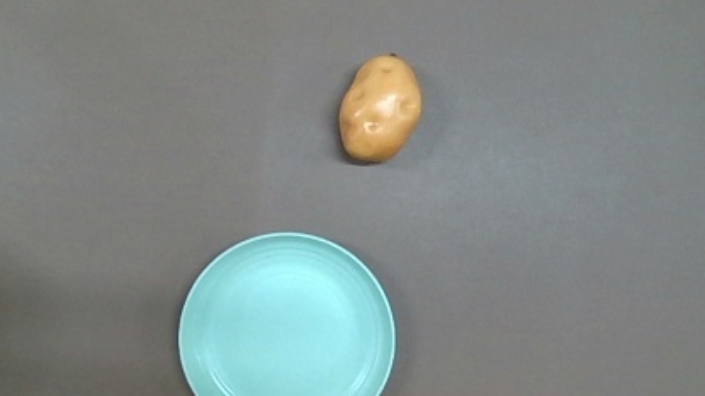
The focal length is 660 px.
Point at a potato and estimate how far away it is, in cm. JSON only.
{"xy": [377, 109], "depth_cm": 54.8}
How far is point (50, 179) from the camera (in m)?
0.60
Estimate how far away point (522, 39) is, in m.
0.59
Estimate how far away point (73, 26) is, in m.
0.59
